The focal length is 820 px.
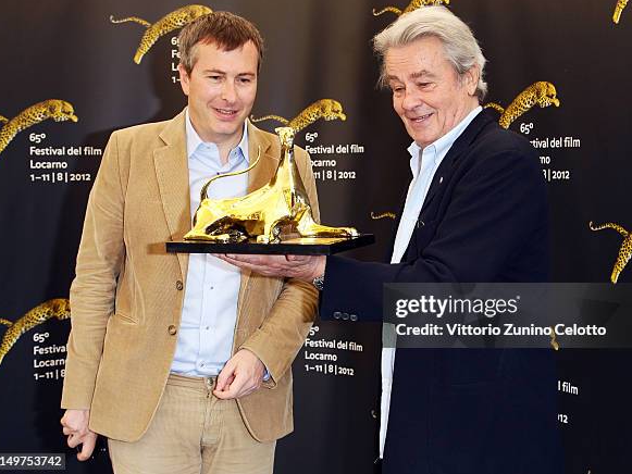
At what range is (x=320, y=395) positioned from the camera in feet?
11.4

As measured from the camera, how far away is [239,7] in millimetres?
3397

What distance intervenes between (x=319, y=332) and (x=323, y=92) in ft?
3.29

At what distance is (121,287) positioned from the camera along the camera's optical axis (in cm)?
212

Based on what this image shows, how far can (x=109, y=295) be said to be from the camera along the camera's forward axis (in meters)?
2.11

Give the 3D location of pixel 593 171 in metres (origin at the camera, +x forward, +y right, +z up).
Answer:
(2.91, 0.98, 0.23)

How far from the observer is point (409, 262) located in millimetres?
1749

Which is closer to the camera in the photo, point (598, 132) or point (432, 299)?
point (432, 299)

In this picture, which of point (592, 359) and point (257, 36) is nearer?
point (257, 36)

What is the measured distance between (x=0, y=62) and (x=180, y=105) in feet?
2.42

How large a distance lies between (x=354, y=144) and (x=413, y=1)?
2.02ft

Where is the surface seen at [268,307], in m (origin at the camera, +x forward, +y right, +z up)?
(2.14, -0.12, -0.18)

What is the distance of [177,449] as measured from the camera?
6.66ft

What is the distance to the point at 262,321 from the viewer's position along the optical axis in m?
2.11

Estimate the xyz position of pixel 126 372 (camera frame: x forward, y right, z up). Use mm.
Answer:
(2038, -467, -334)

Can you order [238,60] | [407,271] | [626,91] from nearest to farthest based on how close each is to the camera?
[407,271]
[238,60]
[626,91]

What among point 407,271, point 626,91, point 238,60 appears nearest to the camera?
point 407,271

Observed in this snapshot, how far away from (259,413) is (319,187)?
1.49 metres

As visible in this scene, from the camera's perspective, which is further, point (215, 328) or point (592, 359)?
point (592, 359)

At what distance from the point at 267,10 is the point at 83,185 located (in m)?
1.05

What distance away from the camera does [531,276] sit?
173 centimetres

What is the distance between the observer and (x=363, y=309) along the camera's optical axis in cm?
169

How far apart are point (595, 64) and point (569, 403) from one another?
1219 mm
